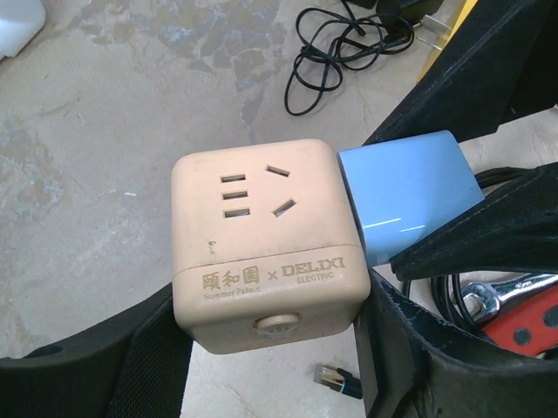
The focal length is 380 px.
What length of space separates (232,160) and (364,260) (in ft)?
0.170

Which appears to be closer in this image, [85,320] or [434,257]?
[434,257]

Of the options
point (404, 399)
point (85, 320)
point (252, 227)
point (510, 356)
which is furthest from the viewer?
point (85, 320)

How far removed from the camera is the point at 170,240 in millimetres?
293

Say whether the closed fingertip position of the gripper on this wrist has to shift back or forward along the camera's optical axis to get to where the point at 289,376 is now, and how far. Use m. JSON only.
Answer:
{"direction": "forward", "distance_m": 0.132}

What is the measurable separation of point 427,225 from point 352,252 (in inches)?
1.12

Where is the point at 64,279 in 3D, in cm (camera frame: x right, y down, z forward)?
(-16.0, 5.3, 28.9)

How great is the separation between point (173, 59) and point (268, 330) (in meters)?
0.270

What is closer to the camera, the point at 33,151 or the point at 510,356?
the point at 510,356

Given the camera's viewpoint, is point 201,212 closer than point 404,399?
No

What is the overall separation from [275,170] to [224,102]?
206 mm

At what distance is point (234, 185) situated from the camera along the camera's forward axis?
0.384 ft

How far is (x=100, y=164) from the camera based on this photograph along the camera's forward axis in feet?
0.986

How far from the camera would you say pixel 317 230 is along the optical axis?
0.108m

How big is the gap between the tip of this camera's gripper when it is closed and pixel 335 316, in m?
0.038

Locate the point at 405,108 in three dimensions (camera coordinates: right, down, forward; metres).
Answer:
(0.045, -0.035, 0.128)

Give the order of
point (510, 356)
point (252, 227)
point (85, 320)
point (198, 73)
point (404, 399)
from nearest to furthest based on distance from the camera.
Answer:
point (510, 356) → point (404, 399) → point (252, 227) → point (85, 320) → point (198, 73)

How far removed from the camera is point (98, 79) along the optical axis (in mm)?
310

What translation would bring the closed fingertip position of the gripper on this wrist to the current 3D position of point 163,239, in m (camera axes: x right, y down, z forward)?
(-0.090, -0.002, 0.145)

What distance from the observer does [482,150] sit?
0.305m

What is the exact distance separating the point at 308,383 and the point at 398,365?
207 mm

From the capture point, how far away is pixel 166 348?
4.16 inches

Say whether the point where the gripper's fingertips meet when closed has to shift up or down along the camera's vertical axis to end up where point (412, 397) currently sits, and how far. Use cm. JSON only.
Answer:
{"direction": "down", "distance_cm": 1.8}

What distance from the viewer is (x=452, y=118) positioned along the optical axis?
0.432 feet

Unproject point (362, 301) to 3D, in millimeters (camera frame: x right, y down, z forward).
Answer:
(24, 27, 107)

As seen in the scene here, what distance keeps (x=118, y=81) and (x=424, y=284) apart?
293mm

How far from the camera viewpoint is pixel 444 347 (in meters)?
0.075
